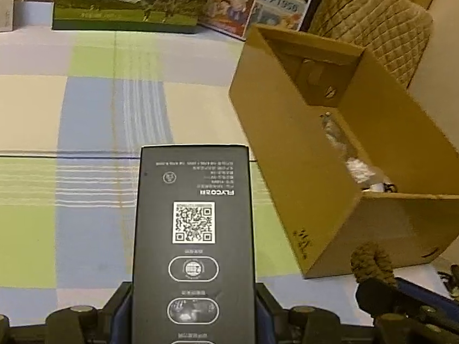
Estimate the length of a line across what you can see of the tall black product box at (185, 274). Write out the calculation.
True size ≈ 4.1 cm
Opposite edges: (133, 274), (254, 274)
Size in pixels = 254 - 133 = 121 px
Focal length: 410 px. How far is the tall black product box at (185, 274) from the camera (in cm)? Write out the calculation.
Distance from the camera = focal length * true size / size in pixels = 410 * 4.1 / 121 = 13.9 cm
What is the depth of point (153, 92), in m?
0.597
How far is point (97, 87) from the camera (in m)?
0.573
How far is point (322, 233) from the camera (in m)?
0.390
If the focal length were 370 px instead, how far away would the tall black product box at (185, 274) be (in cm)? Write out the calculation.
Distance from the camera = focal length * true size / size in pixels = 370 * 4.1 / 121 = 12.5 cm
